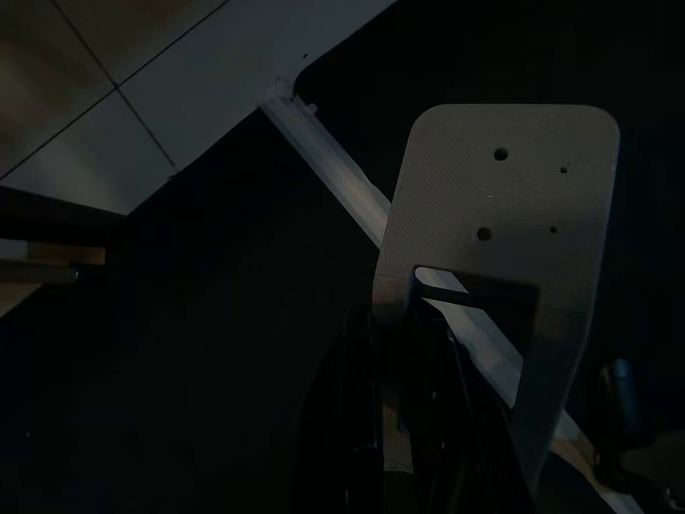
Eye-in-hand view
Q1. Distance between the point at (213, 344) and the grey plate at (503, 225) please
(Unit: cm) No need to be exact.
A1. 65 centimeters.

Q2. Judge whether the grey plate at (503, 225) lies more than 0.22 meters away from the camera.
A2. No.

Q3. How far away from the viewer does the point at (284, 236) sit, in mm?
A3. 692 millimeters.

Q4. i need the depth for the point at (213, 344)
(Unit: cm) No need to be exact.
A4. 68 centimeters.

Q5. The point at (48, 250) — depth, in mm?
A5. 676 millimeters.

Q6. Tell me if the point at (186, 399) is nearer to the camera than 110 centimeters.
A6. Yes.

